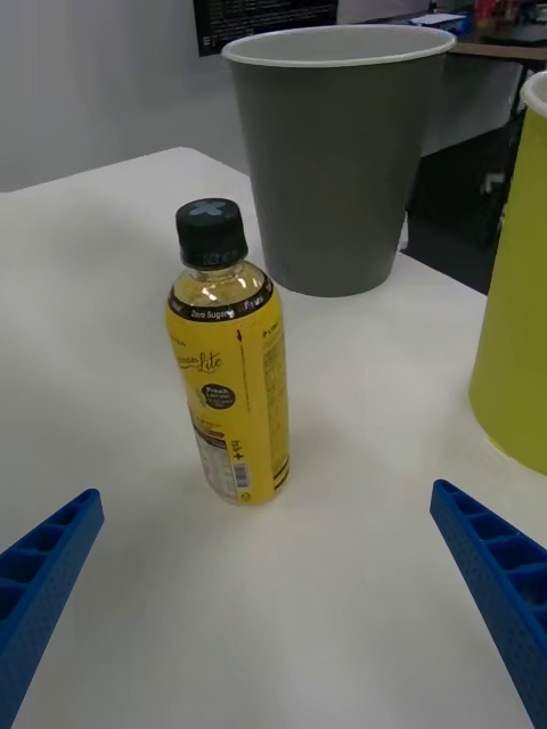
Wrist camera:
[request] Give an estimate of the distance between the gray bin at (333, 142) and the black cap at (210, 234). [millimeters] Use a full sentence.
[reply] The Euclidean distance from the gray bin at (333, 142) to the black cap at (210, 234) measures 240 mm.
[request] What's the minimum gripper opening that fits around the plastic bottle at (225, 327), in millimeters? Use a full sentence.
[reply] The physical width of the plastic bottle at (225, 327) comes out to 58 mm.
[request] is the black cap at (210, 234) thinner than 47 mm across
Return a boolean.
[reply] true
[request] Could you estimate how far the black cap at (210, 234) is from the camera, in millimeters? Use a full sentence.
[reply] The black cap at (210, 234) appears at a camera distance of 196 mm.
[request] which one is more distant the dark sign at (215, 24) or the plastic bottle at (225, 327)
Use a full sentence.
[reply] From the camera's viewpoint, the farther of the dark sign at (215, 24) and the plastic bottle at (225, 327) is the dark sign.
